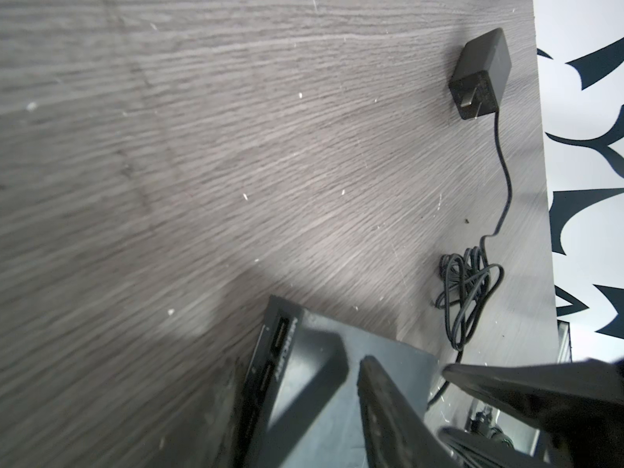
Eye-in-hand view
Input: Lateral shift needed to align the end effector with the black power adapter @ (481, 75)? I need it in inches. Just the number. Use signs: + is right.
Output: 5.2
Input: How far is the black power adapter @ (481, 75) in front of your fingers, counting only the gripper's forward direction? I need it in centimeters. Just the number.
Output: 14.6
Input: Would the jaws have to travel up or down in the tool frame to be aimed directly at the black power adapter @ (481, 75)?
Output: up
